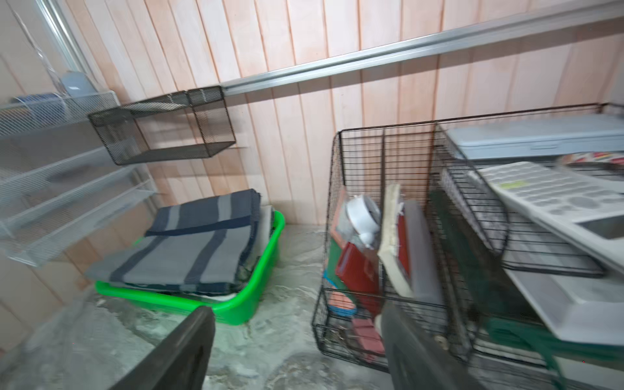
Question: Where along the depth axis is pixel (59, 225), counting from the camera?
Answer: 57.0 cm

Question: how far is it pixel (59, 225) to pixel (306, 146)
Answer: 67.6 cm

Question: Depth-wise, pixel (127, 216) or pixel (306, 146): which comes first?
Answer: pixel (306, 146)

